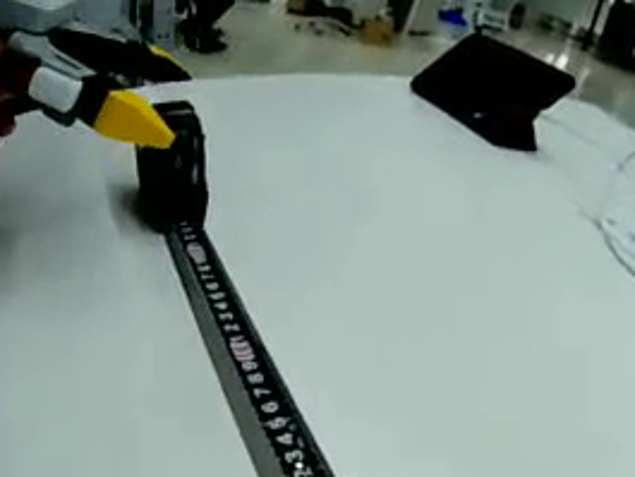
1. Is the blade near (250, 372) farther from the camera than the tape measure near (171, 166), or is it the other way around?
The tape measure
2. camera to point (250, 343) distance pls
Approx. 27.0 cm
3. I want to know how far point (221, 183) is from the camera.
Approx. 43.6 cm
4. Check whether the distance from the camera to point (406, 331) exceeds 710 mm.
No
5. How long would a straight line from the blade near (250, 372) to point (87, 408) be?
Approx. 8.9 cm
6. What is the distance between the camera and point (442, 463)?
Approx. 22.9 cm
